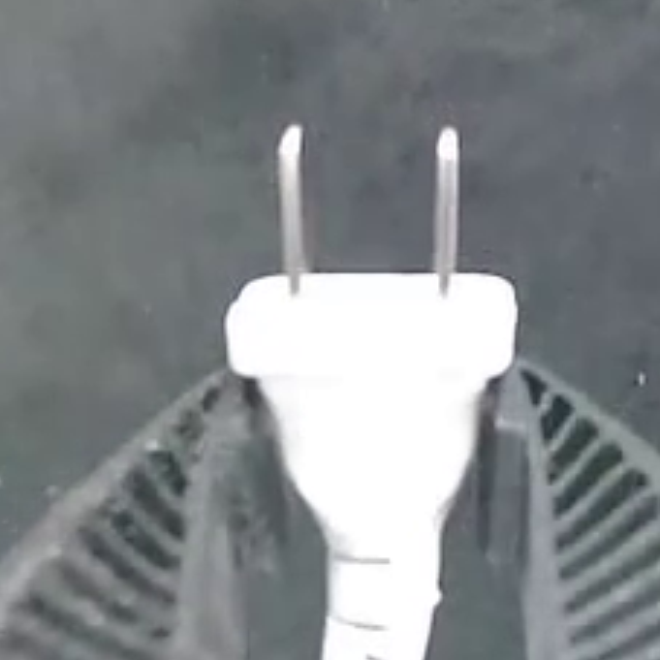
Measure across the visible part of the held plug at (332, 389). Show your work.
Real span ~ 2.3 cm
Opposite edges: (232, 361), (478, 431)
Span in pixels = sqrt((478 - 232)**2 + (431 - 361)**2) = 256 px
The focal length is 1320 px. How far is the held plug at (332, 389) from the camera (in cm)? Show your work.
Depth = focal length * real span / span in pixels = 1320 * 2.3 / 256 = 11.9 cm
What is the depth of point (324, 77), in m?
0.191
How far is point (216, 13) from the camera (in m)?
0.193
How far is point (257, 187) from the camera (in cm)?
18.6
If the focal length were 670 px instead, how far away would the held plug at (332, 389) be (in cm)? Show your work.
Depth = focal length * real span / span in pixels = 670 * 2.3 / 256 = 6.0 cm
